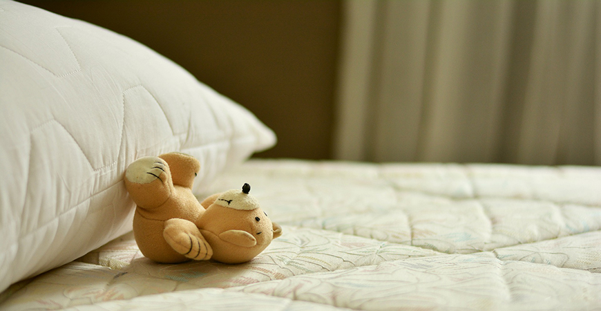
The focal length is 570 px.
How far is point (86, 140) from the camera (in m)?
0.46
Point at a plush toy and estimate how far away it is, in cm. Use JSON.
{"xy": [192, 218], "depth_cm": 50.0}
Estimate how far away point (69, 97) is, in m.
0.46
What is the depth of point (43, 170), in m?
0.42
